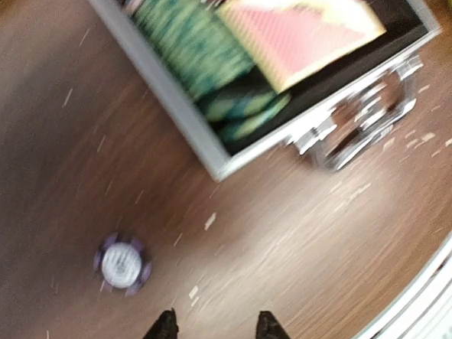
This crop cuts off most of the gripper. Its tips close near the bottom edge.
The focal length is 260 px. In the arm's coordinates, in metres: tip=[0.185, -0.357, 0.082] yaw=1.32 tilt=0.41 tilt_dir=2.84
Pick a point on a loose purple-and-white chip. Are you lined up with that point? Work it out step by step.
Loose purple-and-white chip: at (122, 264)
Where the gripper would land: (214, 268)
Error right in the picture: about -0.061 m
Error up in the picture: about 0.002 m
Picture right, in the arm's axes = (cos(yaw), sin(yaw)) = (cos(1.32), sin(1.32)) = (0.248, 0.969)
Picture up, in the arm's axes = (-sin(yaw), cos(yaw)) = (-0.969, 0.248)
Move = error right * picture right + error up * picture up = -0.061 * (0.248, 0.969) + 0.002 * (-0.969, 0.248) = (-0.017, -0.059) m
Goal = tip + move = (0.185, -0.357) + (-0.017, -0.059) = (0.168, -0.416) m
Distance to move = sqrt((-0.017)^2 + (-0.059)^2) = 0.061 m
Lined up (within 0.02 m)? 0.061 >= 0.02, so no
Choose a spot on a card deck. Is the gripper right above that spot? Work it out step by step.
Card deck: at (299, 33)
Where the gripper would land: (214, 268)
Error right in the picture: about 0.051 m
Error up in the picture: about 0.146 m
Picture right, in the arm's axes = (cos(yaw), sin(yaw)) = (cos(1.32), sin(1.32)) = (0.248, 0.969)
Picture up, in the arm's axes = (-sin(yaw), cos(yaw)) = (-0.969, 0.248)
Move = error right * picture right + error up * picture up = 0.051 * (0.248, 0.969) + 0.146 * (-0.969, 0.248) = (-0.129, 0.086) m
Goal = tip + move = (0.185, -0.357) + (-0.129, 0.086) = (0.056, -0.271) m
Distance to move = sqrt((-0.129)^2 + 0.086^2) = 0.155 m
Lined up (within 0.02 m)? 0.155 >= 0.02, so no
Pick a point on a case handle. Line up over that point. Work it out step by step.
Case handle: at (361, 128)
Where the gripper would land: (214, 268)
Error right in the picture: about 0.100 m
Error up in the picture: about 0.094 m
Picture right, in the arm's axes = (cos(yaw), sin(yaw)) = (cos(1.32), sin(1.32)) = (0.248, 0.969)
Picture up, in the arm's axes = (-sin(yaw), cos(yaw)) = (-0.969, 0.248)
Move = error right * picture right + error up * picture up = 0.100 * (0.248, 0.969) + 0.094 * (-0.969, 0.248) = (-0.066, 0.120) m
Goal = tip + move = (0.185, -0.357) + (-0.066, 0.120) = (0.119, -0.237) m
Distance to move = sqrt((-0.066)^2 + 0.120^2) = 0.137 m
Already lined up (within 0.02 m)? 0.137 >= 0.02, so no
